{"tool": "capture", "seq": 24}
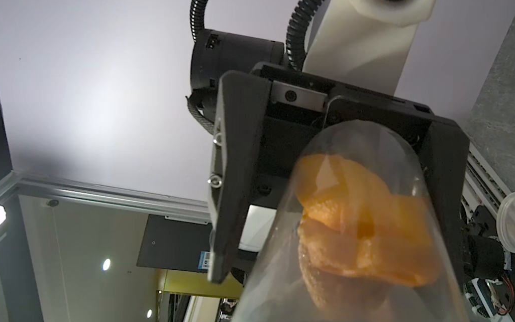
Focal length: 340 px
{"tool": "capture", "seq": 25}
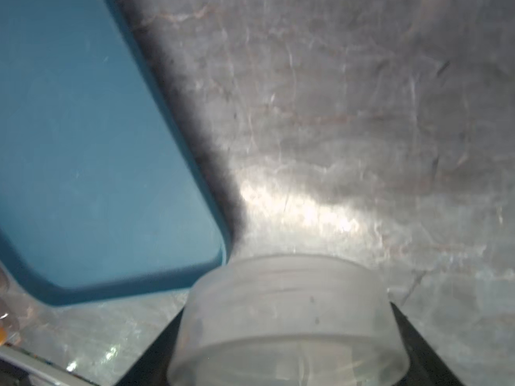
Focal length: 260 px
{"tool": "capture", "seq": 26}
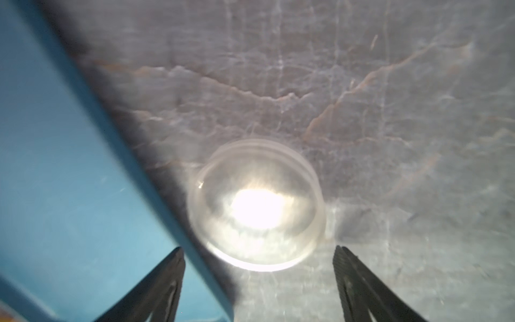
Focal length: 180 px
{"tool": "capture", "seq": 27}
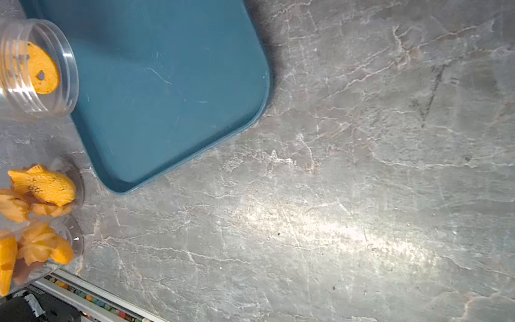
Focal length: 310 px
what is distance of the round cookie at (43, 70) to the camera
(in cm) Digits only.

21.5

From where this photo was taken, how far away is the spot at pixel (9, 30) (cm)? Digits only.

21.0

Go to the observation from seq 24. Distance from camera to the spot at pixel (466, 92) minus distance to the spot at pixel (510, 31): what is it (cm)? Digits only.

8.6

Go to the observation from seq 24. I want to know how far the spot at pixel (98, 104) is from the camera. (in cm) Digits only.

77.0

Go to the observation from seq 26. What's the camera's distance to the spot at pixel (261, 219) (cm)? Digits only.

10.3

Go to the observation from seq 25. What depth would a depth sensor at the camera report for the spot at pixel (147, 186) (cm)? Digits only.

16.8

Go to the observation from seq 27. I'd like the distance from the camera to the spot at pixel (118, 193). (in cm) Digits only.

31.7

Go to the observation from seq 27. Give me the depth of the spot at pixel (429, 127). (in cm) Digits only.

18.7

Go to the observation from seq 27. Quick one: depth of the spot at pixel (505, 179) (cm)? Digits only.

17.3

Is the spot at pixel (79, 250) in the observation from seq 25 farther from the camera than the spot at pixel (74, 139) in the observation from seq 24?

No.

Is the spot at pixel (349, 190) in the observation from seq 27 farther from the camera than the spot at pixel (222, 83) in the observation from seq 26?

Yes.

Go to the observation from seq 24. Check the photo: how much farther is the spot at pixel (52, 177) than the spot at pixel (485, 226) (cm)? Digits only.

35.0

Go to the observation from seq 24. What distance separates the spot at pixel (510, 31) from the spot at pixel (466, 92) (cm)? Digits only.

13.2

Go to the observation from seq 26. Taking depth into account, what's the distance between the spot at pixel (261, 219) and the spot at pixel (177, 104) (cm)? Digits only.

7.2

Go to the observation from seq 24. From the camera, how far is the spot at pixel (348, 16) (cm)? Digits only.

14.2

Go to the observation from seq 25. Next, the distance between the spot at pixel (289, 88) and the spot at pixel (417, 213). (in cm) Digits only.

8.2

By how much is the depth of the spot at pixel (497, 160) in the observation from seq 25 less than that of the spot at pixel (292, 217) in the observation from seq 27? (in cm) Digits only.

14.6

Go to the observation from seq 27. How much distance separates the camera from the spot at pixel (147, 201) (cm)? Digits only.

32.0

